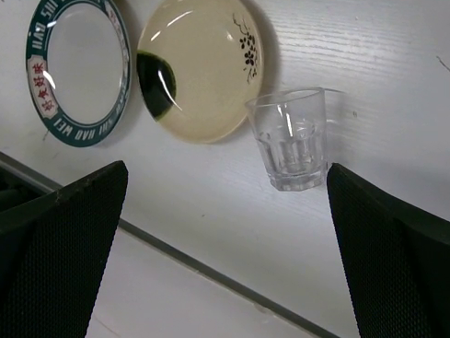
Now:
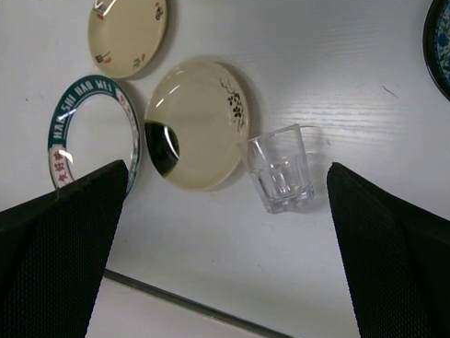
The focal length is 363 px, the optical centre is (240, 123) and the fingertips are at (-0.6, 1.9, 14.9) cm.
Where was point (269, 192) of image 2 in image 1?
[276, 165]
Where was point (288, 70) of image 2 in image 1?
[320, 15]
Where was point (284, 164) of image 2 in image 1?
[299, 137]
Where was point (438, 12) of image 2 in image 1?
out of view
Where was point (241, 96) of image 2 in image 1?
[257, 40]
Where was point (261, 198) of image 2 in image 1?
[266, 168]
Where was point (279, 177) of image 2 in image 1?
[290, 150]
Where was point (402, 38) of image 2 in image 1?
out of view
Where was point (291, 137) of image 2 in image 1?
[311, 103]
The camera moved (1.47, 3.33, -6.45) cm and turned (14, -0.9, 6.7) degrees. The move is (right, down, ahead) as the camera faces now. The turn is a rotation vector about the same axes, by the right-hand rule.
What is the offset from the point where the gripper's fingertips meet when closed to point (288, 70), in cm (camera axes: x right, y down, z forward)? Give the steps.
In image 1: (320, 15)
Lens distortion: small
Corrected for the turn = (320, 15) rotated by (-14, 0.9, -6.7) degrees = (315, 98)
Shift in y = 98 - 70 = 28 px
Pixels from centre = 98 - 123 = -25 px
Depth = (focal length * move down - pixels from centre * move ahead) / shift = (363 * 3.33 - (-25) * (-6.45)) / 28 = (1208.79 - 161.25) / 28 = 1047.54 / 28 = 37.4 cm
Right of the camera = (x - centre x) * depth / focal length = (288 - 240) * 37.4 / 363 = 4.9 cm
Down from the camera = (y - centre y) * depth / focal length = (70 - 123) * 37.4 / 363 = -5.5 cm
From the fingertips = (right, down, depth) - fingertips = (4.9, -5.5, 37.4) - (-0.6, 1.9, 14.9) = (5.5, -7.4, 22.5) cm
Between the fingers? no
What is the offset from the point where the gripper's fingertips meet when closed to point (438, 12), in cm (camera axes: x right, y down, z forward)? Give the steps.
In image 1: out of view, so can't triangulate
Depth ≈ 29.7 cm
Right of the camera ≈ 16.5 cm
Down from the camera ≈ -9.2 cm
From the fingertips = (right, down, depth) - fingertips = (16.5, -9.2, 29.7) - (-0.6, 1.9, 14.9) = (17.1, -11.1, 14.8) cm
Between the fingers? no
